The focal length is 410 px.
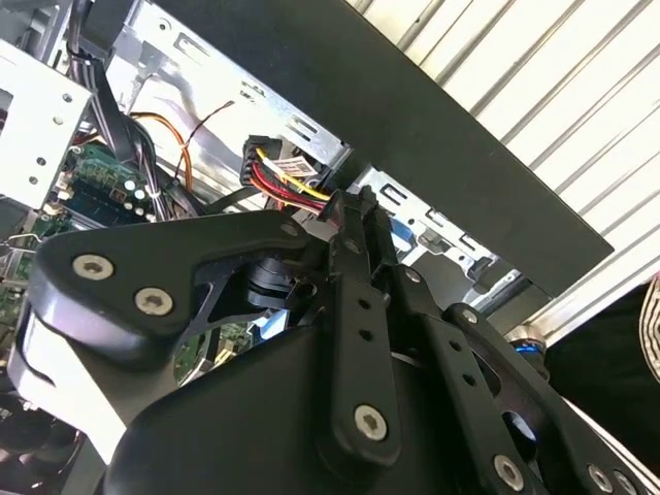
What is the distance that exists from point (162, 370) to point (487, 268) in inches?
6.53

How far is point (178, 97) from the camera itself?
0.997 ft

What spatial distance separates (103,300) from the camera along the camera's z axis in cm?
6.5

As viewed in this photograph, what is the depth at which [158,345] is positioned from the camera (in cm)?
6.6

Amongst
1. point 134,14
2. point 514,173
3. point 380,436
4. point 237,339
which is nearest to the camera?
point 380,436

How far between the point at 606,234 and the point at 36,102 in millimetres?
465

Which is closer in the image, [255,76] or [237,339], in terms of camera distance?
[255,76]

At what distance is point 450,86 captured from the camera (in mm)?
316

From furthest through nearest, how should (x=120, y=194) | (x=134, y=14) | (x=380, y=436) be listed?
(x=120, y=194) > (x=134, y=14) > (x=380, y=436)

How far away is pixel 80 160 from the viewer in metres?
0.310

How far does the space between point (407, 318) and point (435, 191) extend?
74mm

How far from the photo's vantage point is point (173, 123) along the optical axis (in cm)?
31.4

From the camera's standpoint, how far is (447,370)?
0.273ft

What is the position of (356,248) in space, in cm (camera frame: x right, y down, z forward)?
(0.8, 0.1, 12.0)

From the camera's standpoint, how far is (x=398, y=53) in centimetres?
13.5

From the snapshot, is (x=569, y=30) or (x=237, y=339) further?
(x=237, y=339)

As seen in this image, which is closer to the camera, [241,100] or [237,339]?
[241,100]

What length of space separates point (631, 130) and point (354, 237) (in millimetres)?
346

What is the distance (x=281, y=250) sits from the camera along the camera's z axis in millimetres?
104

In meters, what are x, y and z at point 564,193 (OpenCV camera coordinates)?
(0.219, -0.048, 0.375)

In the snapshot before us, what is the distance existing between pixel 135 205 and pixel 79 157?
2.07 inches

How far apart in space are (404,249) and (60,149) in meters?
0.150

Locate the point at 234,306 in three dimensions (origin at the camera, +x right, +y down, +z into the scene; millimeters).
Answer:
(-24, 16, 104)
